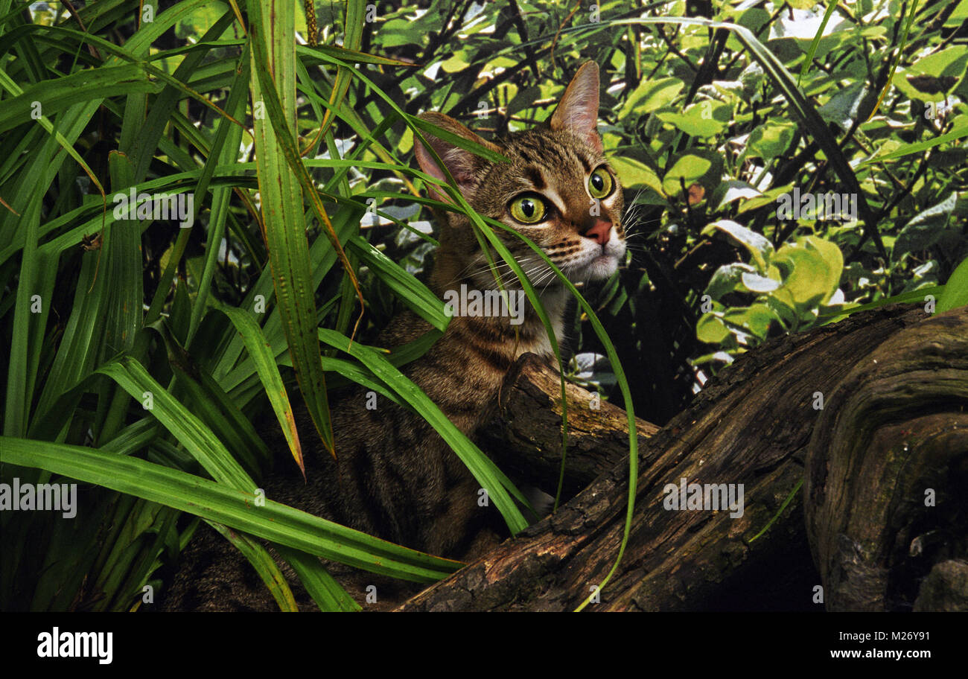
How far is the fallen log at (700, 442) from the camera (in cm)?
95.1
